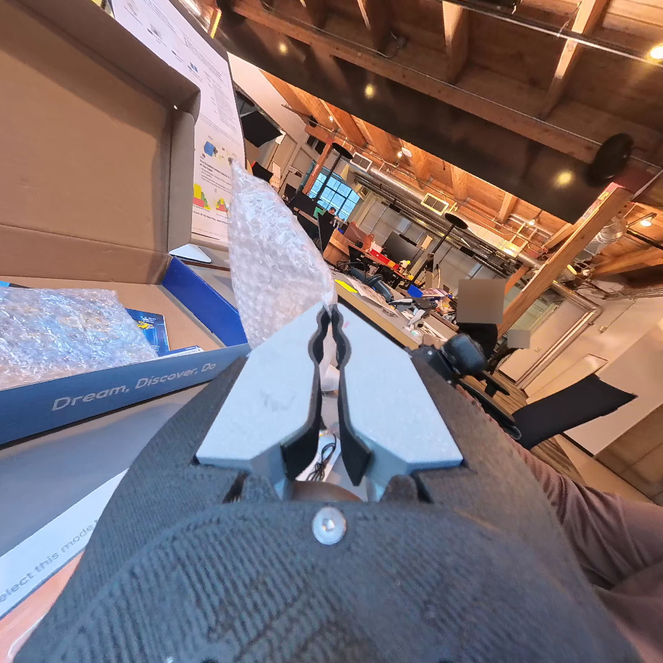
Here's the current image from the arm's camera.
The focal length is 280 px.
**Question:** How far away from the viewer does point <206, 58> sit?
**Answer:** 59.7 cm, roughly.

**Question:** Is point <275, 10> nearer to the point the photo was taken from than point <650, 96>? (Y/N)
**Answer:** N

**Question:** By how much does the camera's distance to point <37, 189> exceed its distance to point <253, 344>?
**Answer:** The gap is 14.3 cm.

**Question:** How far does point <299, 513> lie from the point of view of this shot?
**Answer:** Estimated at 5.1 cm.

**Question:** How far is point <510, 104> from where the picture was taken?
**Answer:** Looks like 345.1 cm.

